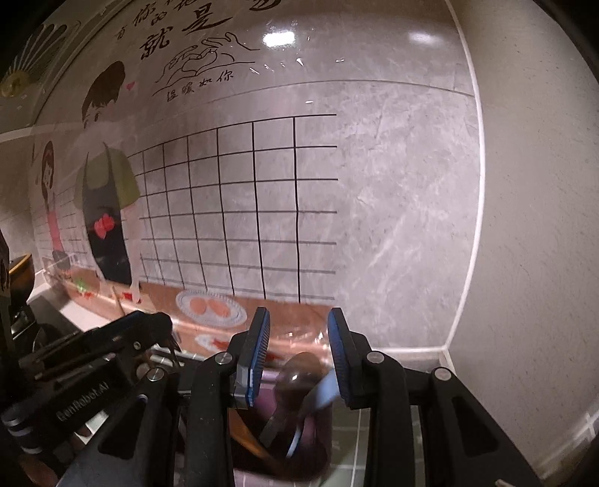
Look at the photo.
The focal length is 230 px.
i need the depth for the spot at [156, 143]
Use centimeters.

22.1 centimeters

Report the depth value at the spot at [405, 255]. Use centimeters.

20.7 centimeters

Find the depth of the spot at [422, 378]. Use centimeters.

6.8 centimeters

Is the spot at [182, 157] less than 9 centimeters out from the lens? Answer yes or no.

no

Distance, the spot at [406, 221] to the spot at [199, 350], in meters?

0.324 meters

